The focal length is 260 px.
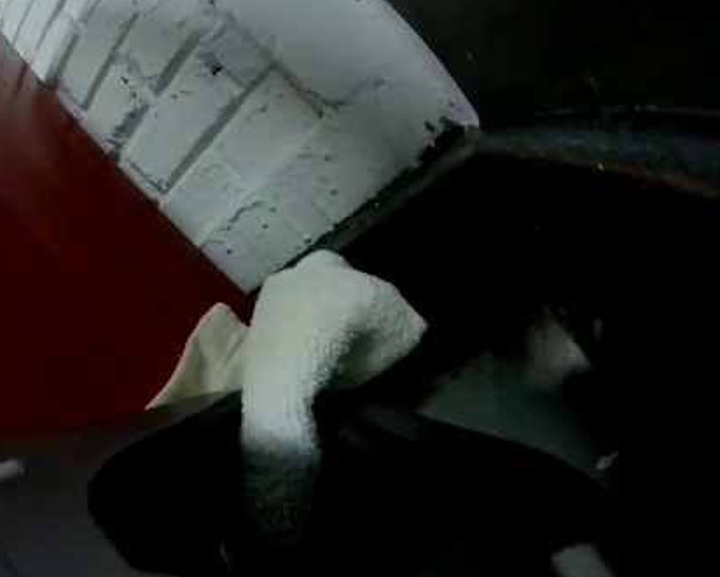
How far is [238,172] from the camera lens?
18.1 cm

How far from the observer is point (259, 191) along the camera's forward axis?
18.5cm

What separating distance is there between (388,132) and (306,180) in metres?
0.067

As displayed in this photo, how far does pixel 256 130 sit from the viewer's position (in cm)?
16.8

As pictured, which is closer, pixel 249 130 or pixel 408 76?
pixel 408 76

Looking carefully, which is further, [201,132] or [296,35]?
[201,132]

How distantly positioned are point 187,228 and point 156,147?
8.2cm

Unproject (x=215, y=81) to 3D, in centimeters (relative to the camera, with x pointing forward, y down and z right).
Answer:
(14.7, -16.2, -10.2)

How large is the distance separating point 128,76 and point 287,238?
214 millimetres

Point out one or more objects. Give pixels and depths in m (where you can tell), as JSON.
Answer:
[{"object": "white brick wall", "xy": [196, 86], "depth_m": 0.147}, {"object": "cloth", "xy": [308, 343]}]

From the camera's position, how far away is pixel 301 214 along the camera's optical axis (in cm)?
19.2

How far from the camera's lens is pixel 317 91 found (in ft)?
0.492

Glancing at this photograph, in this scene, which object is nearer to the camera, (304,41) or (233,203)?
(304,41)

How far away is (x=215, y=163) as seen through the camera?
0.178m

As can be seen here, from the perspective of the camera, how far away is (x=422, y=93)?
0.493 ft

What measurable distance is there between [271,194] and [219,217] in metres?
0.054

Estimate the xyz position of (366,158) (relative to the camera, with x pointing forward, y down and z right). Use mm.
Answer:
(172, -89, 7)

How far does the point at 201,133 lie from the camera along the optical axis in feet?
0.544
